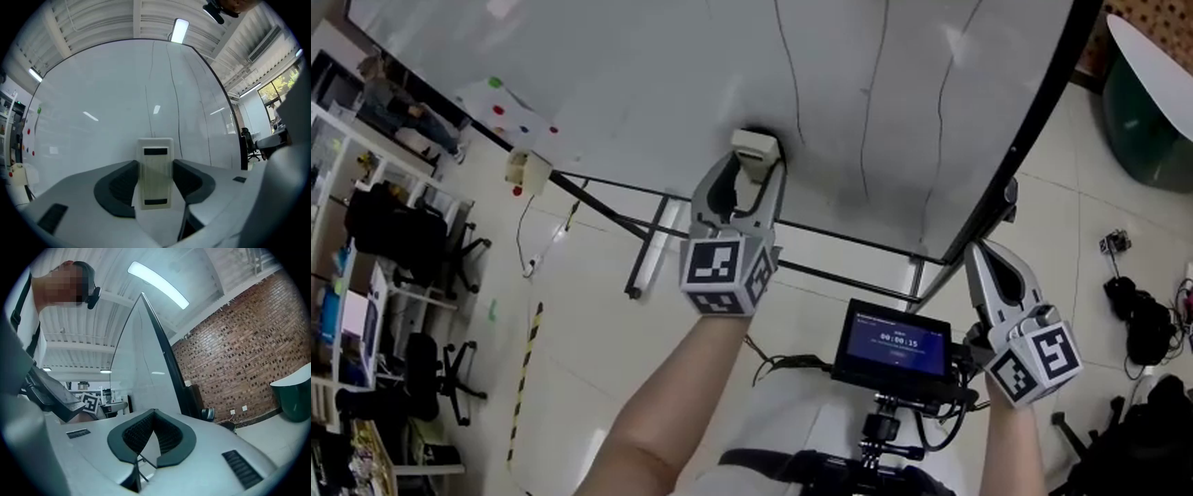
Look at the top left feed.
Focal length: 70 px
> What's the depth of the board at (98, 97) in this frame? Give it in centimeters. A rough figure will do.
17 cm
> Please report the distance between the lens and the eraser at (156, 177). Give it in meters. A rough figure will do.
0.09 m
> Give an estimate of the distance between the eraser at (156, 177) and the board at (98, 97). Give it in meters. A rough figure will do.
0.23 m
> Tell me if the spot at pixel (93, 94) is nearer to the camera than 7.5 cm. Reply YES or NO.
NO
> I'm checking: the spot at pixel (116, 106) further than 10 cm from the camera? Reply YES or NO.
YES
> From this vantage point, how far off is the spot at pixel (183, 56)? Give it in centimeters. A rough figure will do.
28 cm
